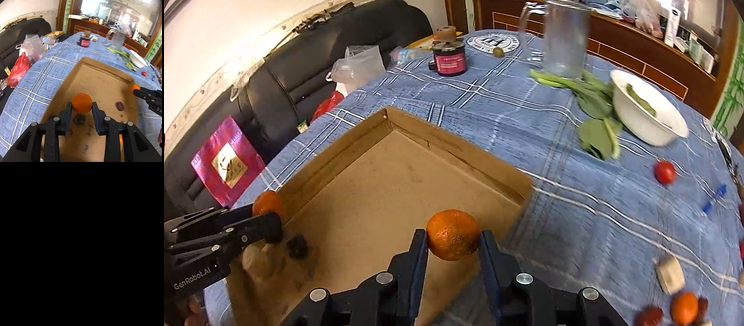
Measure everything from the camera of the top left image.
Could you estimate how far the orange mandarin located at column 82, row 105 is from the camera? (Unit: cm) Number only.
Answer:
10.4
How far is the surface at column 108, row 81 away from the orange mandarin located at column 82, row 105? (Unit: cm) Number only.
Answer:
17.1
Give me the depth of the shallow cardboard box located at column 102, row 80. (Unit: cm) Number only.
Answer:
24.7
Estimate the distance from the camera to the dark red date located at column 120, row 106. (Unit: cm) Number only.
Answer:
18.1
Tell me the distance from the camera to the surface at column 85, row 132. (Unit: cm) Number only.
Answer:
13.8
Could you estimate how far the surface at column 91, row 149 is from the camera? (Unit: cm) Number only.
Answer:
11.4
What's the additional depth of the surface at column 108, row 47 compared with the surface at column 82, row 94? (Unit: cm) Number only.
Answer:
30.6
